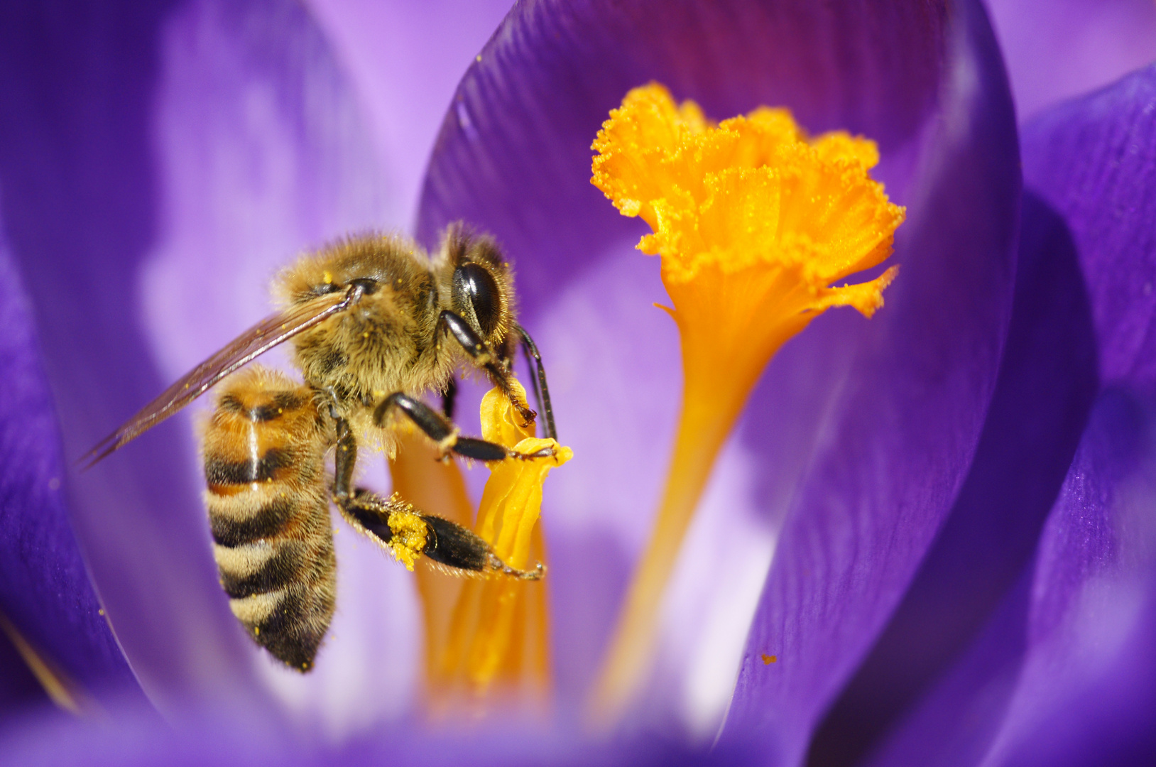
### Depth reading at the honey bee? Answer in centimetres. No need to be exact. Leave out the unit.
4

